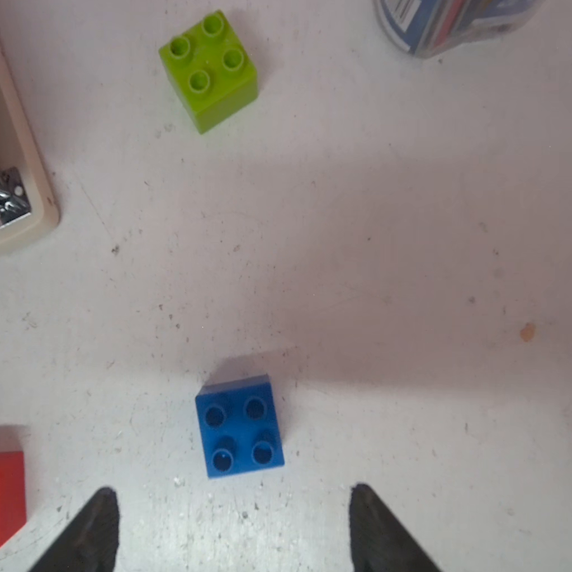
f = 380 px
Jaw opening for the blue four-stud brick near <240, 426>?
[A] 3.2 centimeters
[B] 5.3 centimeters
A
